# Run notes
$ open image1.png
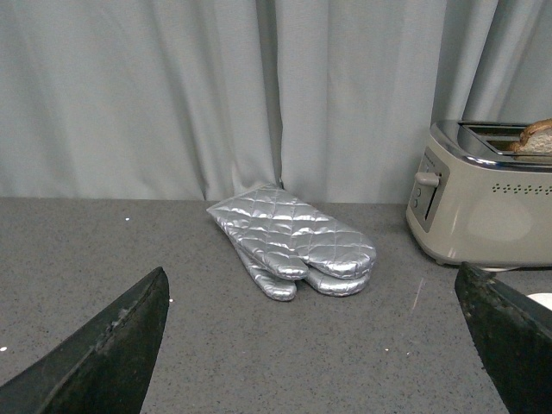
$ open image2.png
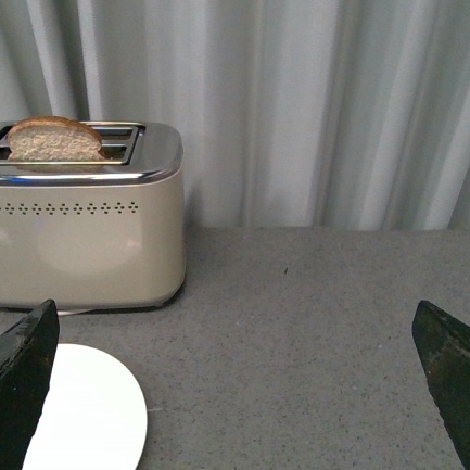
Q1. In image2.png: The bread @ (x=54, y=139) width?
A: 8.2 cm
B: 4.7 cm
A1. B: 4.7 cm

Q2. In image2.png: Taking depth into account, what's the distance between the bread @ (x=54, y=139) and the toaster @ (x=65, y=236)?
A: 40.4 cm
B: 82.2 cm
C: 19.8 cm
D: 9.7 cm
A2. D: 9.7 cm

